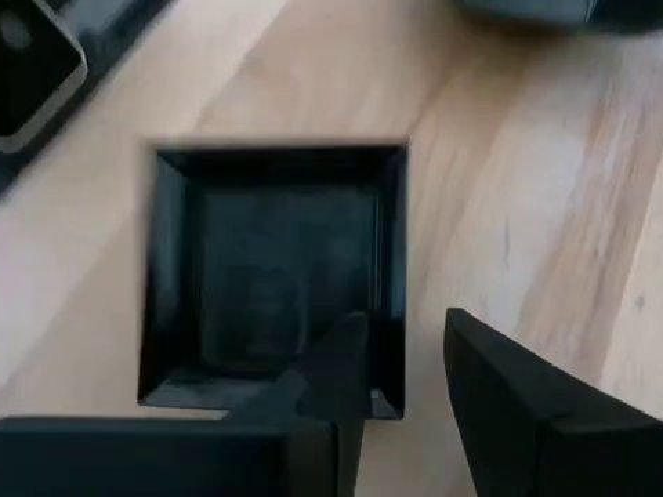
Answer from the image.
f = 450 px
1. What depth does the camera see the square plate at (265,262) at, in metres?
Roughly 0.124 m.
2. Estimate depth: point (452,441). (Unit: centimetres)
Around 10.4 cm.
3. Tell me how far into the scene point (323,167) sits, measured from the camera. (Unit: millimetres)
I'd say 125 mm.
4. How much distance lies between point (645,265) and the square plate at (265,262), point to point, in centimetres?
About 10.2 cm.
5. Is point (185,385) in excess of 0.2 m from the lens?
no
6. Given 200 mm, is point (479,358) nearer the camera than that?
yes
